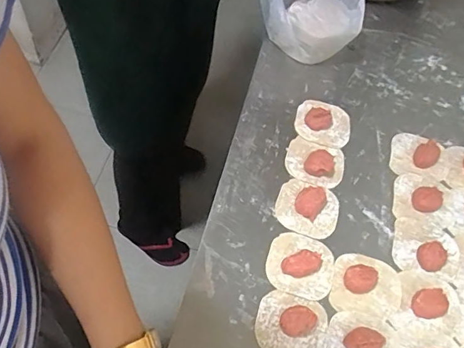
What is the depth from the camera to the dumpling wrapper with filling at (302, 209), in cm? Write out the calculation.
Edge pixels: (276, 199), (337, 221)
True size across the line of sight ≈ 8.2 cm
Size in the image = sqrt((337 - 276)^2 + (221 - 199)^2) = 65 px
Focal length ≈ 450 px
Depth = focal length * true size / size in the image = 450 * 8.2 / 65 = 56.8 cm
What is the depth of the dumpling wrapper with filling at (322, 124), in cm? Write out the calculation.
Edge pixels: (295, 116), (350, 131)
True size across the line of sight ≈ 8.0 cm
Size in the image = sqrt((350 - 295)^2 + (131 - 116)^2) = 57 px
Depth = focal length * true size / size in the image = 450 * 8.0 / 57 = 63.2 cm
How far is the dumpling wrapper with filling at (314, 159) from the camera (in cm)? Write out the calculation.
Edge pixels: (285, 153), (343, 173)
True size across the line of sight ≈ 8.2 cm
Size in the image = sqrt((343 - 285)^2 + (173 - 153)^2) = 61 px
Depth = focal length * true size / size in the image = 450 * 8.2 / 61 = 60.5 cm
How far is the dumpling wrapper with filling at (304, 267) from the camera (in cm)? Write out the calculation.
Edge pixels: (266, 256), (332, 278)
True size across the line of sight ≈ 8.1 cm
Size in the image = sqrt((332 - 266)^2 + (278 - 256)^2) = 70 px
Depth = focal length * true size / size in the image = 450 * 8.1 / 70 = 52.1 cm
